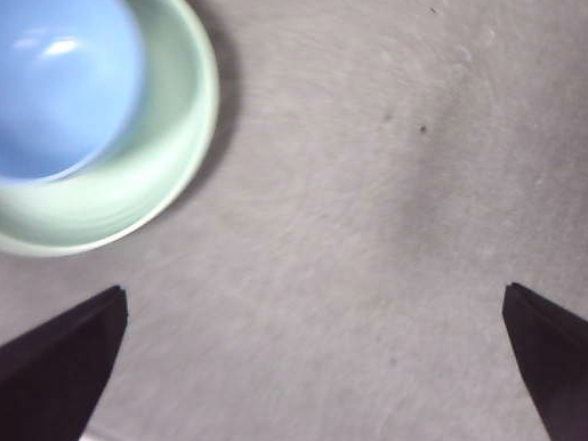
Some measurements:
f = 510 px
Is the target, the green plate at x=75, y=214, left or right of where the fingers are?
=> left
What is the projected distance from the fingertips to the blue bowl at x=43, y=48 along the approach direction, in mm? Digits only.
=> 248
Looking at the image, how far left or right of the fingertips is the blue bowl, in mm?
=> left 181
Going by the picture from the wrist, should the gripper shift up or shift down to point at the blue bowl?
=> up
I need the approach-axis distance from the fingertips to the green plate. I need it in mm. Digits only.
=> 200
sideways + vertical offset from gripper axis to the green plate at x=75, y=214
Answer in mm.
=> left 156, down 71
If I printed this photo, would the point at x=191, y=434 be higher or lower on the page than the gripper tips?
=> lower
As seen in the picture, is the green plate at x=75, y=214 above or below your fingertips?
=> above
